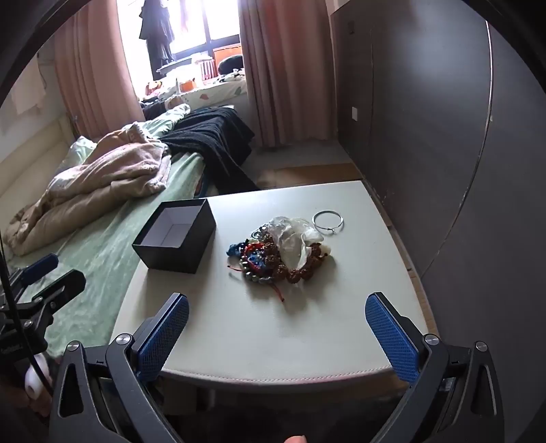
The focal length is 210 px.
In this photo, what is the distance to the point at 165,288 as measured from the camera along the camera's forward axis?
283mm

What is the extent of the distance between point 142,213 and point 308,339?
0.471 m

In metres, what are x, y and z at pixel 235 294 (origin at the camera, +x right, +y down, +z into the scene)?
(-0.053, 0.080, 0.267)

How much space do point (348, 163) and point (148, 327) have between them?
150.0cm

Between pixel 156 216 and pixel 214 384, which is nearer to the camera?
pixel 214 384

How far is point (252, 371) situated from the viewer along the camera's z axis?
189mm

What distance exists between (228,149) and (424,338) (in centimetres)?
114.4

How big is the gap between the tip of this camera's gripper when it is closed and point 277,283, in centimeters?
14.7

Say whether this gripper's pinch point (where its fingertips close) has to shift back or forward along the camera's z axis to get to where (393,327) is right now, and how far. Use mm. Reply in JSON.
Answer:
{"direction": "back", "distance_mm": 56}

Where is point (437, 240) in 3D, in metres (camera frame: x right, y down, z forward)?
(0.544, 0.022, 0.554)

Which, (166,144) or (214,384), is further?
(166,144)

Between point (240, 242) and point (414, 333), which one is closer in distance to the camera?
point (414, 333)

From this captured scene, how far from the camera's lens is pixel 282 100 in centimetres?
135.7

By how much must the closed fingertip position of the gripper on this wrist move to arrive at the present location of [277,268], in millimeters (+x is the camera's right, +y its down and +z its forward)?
(1, 6, 128)

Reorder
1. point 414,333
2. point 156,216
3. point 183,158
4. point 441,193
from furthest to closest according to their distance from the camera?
point 183,158
point 441,193
point 156,216
point 414,333

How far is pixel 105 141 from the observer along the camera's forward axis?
0.582 m

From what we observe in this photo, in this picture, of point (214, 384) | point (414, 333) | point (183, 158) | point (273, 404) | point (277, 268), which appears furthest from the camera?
point (183, 158)

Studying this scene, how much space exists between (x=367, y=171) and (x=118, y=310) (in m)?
1.300

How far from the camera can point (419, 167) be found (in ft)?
2.003

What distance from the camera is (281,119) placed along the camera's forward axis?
1.451m

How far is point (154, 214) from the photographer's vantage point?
0.332 meters

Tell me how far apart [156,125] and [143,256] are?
3.664ft

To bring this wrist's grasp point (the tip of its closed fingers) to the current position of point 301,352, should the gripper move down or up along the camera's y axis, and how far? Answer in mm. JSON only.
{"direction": "down", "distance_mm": 92}

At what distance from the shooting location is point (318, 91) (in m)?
1.286

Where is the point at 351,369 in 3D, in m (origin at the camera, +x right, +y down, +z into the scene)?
(0.078, 0.141, 0.176)

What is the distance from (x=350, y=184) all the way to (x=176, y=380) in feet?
1.475

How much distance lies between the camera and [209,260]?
0.316m
